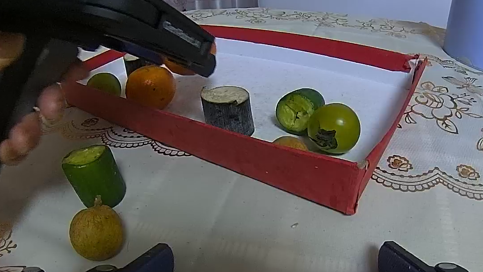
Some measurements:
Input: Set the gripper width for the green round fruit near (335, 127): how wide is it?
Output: 1.3 inches.
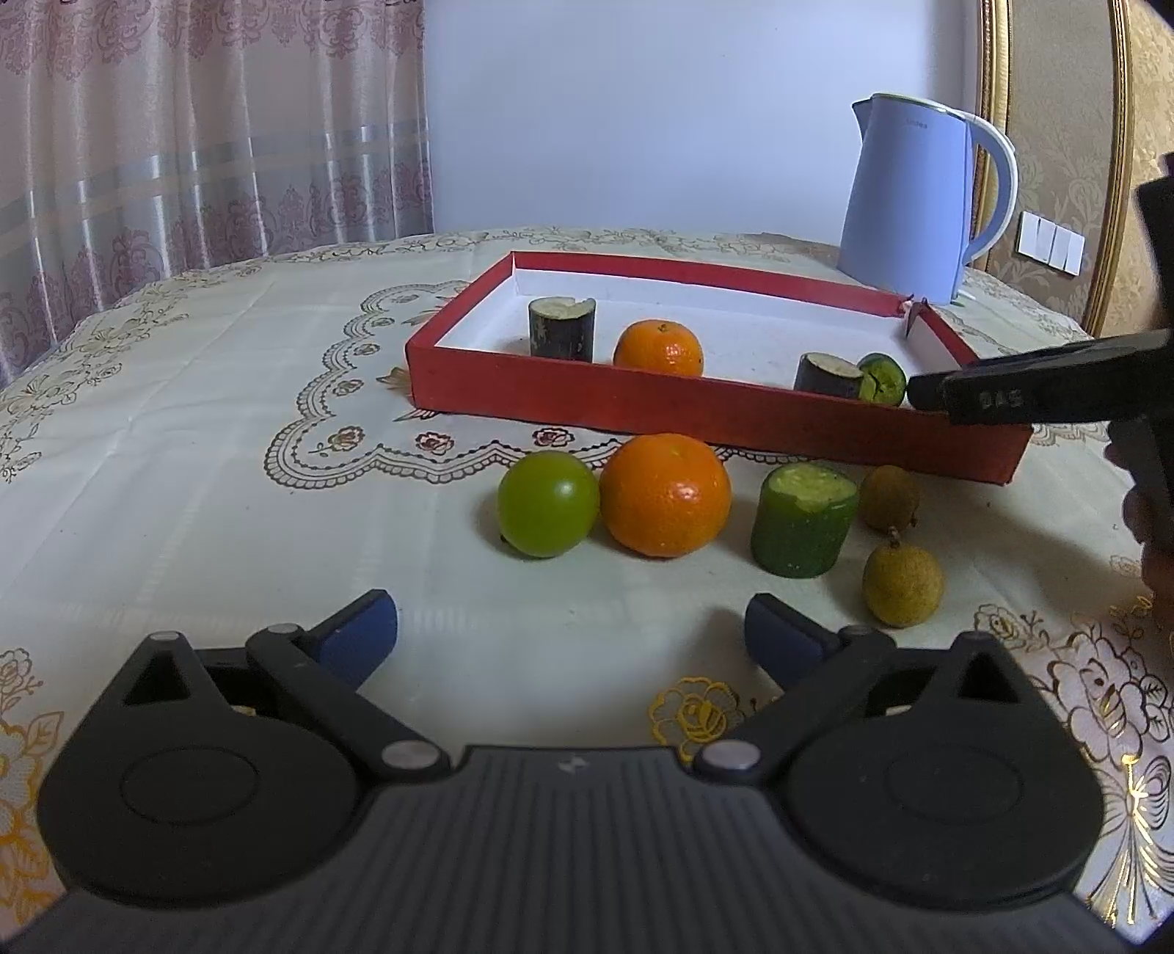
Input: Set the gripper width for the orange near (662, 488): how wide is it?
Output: 1.7 inches.
